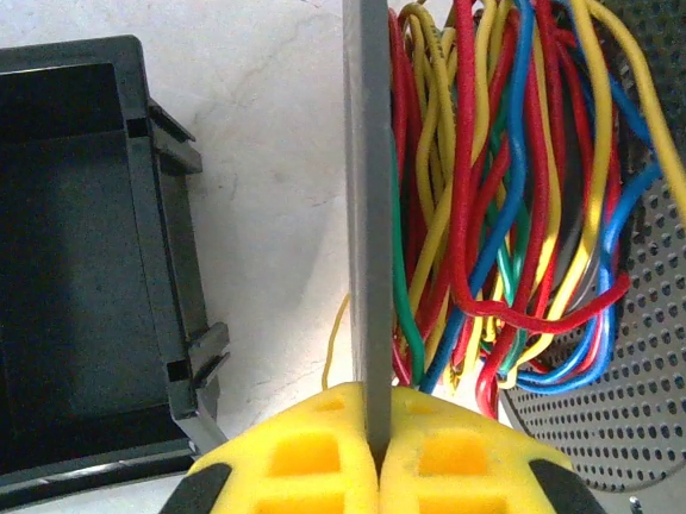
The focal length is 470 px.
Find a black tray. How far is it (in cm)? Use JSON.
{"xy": [72, 282], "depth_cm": 23.5}
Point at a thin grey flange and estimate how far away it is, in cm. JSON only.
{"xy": [367, 162], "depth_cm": 5.7}
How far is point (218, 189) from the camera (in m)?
0.248
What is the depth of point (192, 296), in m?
0.213
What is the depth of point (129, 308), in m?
0.237
